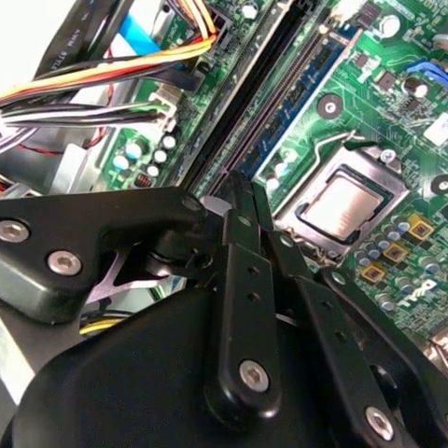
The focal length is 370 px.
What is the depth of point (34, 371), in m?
0.065
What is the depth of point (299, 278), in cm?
10.5
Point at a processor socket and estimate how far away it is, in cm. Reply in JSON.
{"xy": [341, 201], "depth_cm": 19.2}
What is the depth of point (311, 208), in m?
0.196
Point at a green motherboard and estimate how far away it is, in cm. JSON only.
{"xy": [432, 260], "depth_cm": 21.5}
